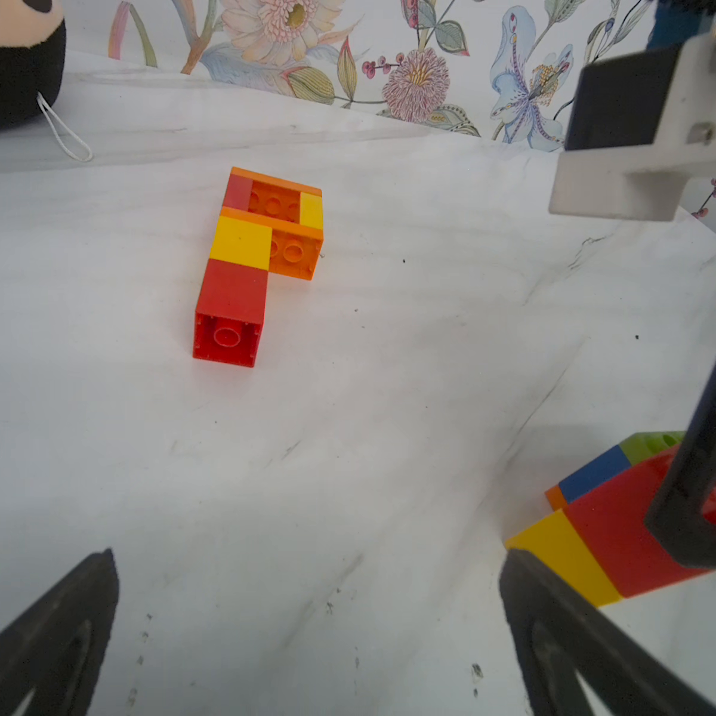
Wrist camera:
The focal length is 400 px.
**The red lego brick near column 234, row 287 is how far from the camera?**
19.9 centimetres.

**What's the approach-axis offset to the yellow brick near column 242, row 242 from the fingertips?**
16.2 centimetres.

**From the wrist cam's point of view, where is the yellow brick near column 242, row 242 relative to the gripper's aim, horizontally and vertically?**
3.8 centimetres left, then 3.7 centimetres up.

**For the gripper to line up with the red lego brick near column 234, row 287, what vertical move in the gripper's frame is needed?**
2.4 centimetres up.

